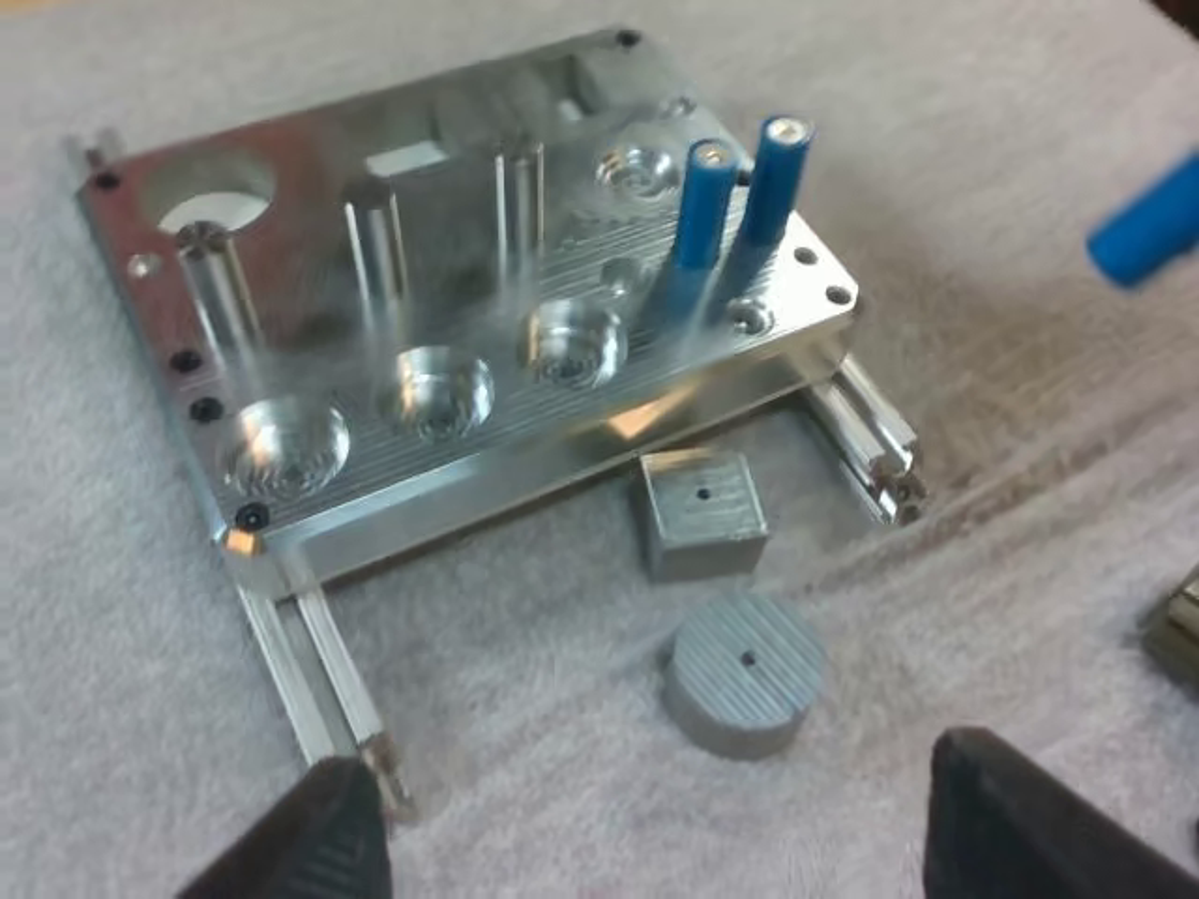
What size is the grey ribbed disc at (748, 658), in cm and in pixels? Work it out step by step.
Physical span ≈ 5.3 cm
Opposite edges: (722, 755), (764, 600)
Span in the image = √((764 − 722)² + (755 − 600)²) = 161 px
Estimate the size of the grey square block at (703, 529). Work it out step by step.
Physical span ≈ 4.6 cm
Opposite edges: (693, 450), (710, 576)
Span in the image = √((710 − 693)² + (576 − 450)²) = 127 px
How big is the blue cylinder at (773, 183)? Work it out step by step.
Physical span ≈ 4.8 cm
Opposite edges: (757, 243), (791, 119)
Span in the image = √((791 − 757)² + (243 − 119)²) = 129 px
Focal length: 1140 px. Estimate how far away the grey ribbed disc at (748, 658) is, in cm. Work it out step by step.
Distance = focal length × physical span ÷ span in the image = 1140 × 5.3 ÷ 161 = 37.5 cm
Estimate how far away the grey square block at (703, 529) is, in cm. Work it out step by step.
Distance = focal length × physical span ÷ span in the image = 1140 × 4.6 ÷ 127 = 41.3 cm
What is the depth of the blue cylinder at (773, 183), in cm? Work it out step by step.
Distance = focal length × physical span ÷ span in the image = 1140 × 4.8 ÷ 129 = 42.4 cm
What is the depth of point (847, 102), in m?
0.57
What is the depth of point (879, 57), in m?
0.59
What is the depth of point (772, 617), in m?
0.38
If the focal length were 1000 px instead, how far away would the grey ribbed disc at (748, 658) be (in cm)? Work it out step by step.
Distance = focal length × physical span ÷ span in the image = 1000 × 5.3 ÷ 161 = 32.9 cm
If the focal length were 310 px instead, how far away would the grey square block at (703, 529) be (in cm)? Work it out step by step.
Distance = focal length × physical span ÷ span in the image = 310 × 4.6 ÷ 127 = 11.2 cm
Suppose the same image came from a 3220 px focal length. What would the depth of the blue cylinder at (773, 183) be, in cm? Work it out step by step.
Distance = focal length × physical span ÷ span in the image = 3220 × 4.8 ÷ 129 = 119.8 cm
